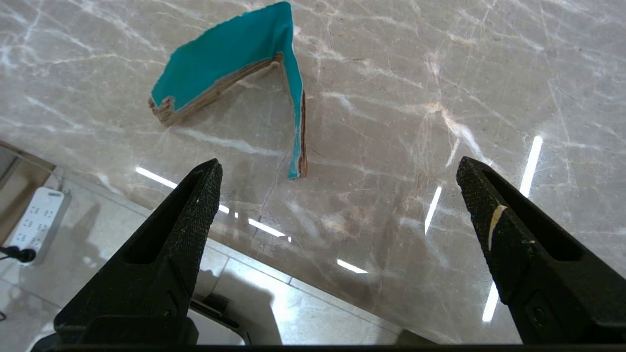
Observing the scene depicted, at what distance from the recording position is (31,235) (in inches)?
36.65

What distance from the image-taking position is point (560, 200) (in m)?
0.154

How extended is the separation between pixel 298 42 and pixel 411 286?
0.135m

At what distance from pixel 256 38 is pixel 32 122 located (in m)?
0.121

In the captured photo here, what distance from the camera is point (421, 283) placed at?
5.57 inches

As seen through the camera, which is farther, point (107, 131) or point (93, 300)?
point (107, 131)

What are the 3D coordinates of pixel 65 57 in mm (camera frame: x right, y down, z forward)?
(-130, -61, 162)

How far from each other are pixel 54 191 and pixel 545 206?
122.7 cm

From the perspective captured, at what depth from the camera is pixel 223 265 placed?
0.962m

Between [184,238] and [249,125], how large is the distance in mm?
85

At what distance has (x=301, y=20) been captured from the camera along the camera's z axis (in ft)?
0.570

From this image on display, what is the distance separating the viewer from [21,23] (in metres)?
0.166

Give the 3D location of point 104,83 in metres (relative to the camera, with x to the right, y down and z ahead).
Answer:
(-0.108, -0.047, 0.160)

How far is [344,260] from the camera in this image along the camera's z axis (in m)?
0.143

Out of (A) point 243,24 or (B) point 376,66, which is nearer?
(A) point 243,24

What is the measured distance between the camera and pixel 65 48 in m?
0.164

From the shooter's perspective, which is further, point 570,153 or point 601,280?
point 570,153

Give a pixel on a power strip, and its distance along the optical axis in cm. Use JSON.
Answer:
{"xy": [38, 219], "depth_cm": 94.3}
